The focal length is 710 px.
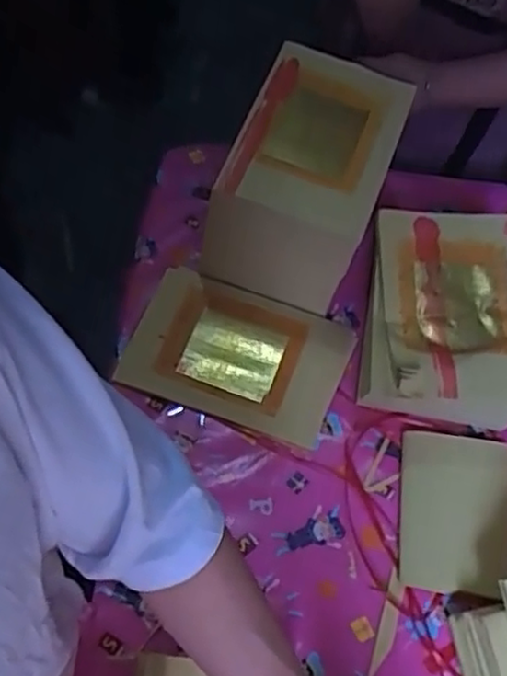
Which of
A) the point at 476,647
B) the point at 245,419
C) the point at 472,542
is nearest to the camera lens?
the point at 476,647

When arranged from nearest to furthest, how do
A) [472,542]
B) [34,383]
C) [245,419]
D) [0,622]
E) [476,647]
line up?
[0,622] → [34,383] → [476,647] → [472,542] → [245,419]

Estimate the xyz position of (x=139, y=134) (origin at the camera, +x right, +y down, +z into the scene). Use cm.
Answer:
(-33.3, -59.1, 211.7)

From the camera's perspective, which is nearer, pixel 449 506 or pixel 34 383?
pixel 34 383

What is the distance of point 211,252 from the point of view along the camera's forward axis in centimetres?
82.7

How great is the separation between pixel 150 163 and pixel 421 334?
1.58 meters

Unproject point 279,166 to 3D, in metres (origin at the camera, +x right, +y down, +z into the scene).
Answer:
(0.028, -0.183, 0.774)

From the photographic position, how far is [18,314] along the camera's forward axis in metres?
0.31

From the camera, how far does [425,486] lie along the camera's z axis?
73.1 cm

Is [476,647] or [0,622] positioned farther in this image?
[476,647]

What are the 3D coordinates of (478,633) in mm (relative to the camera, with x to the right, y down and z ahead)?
(200, 264, 622)

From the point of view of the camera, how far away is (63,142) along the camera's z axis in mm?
2137

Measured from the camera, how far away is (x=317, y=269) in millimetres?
768

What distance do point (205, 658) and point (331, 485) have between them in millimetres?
360

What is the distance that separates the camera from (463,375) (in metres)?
0.73

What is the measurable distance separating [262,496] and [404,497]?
5.81 inches

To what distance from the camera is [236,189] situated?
73.7 cm

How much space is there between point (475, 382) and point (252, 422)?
23.7 cm

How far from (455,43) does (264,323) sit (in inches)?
18.11

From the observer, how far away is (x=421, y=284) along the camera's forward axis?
0.76m

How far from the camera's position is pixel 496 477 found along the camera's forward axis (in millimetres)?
732

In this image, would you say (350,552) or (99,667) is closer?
(99,667)

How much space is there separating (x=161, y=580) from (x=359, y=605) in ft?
1.17
